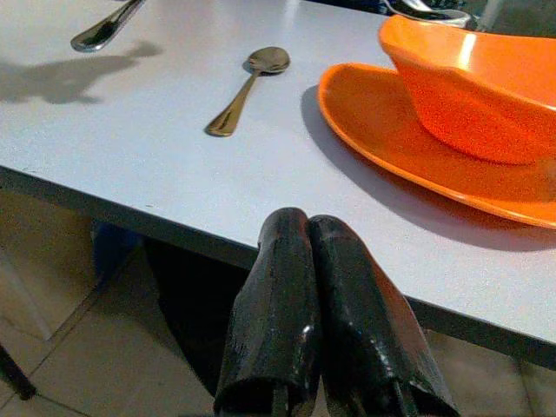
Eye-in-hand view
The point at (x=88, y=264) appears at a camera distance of 86.0 cm.
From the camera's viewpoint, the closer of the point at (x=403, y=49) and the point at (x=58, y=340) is the point at (x=403, y=49).
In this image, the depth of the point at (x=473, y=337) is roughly 14.9 cm.
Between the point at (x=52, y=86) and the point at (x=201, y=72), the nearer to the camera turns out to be the point at (x=52, y=86).
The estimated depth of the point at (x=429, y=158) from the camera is 23.4 cm.
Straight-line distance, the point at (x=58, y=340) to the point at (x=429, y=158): 91.9 cm.
